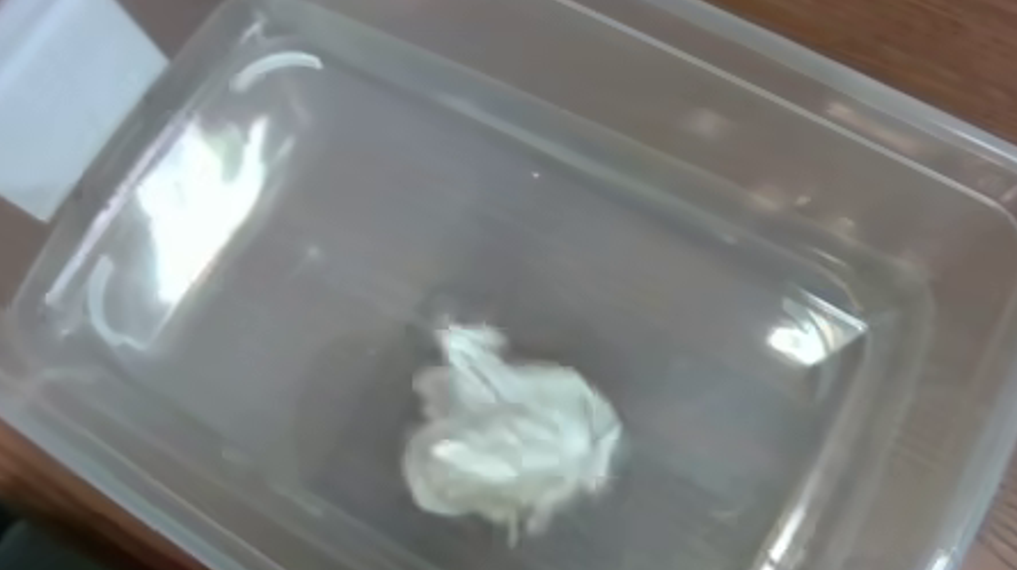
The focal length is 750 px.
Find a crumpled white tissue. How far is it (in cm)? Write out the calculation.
Location: (505, 449)
Endpoints: (423, 403), (607, 480)
Span in the image = √((607 - 423)² + (480 - 403)²) = 199 px
Actual span ≈ 7.2 cm
Distance = focal length × actual span / span in the image = 750 × 7.2 / 199 = 27.1 cm
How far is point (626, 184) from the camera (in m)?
0.295
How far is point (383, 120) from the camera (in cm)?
31.2
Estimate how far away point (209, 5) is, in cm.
31.4
